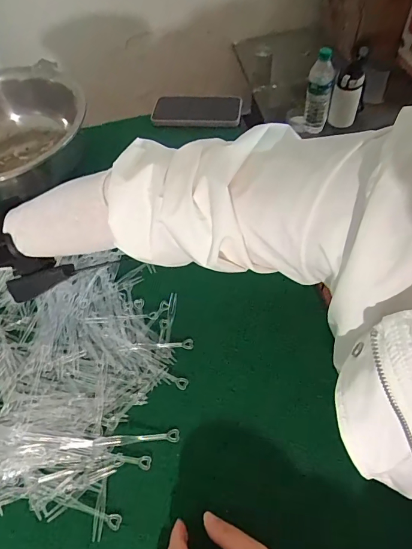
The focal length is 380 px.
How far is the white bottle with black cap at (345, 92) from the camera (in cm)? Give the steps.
Edges: (360, 47), (344, 129)
True size ≈ 23.6 cm
Size in pixels = √((360 - 344)² + (129 - 47)²) = 84 px
Distance from the camera = focal length × true size / size in pixels = 380 × 23.6 / 84 = 106.8 cm
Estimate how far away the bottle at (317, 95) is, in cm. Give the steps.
Edges: (327, 46), (311, 134)
True size ≈ 25.0 cm
Size in pixels = √((327 - 311)² + (134 - 46)²) = 89 px
Distance from the camera = focal length × true size / size in pixels = 380 × 25.0 / 89 = 106.7 cm
